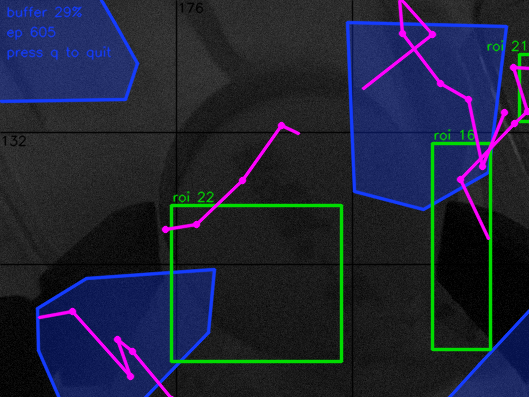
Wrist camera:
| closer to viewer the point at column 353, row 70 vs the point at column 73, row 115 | the point at column 353, row 70 |
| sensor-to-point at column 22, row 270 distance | 143 mm |
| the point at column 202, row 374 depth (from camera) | 147 mm |
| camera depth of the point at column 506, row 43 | 197 mm |
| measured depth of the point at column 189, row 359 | 148 mm |
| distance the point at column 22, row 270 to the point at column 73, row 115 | 97 mm |
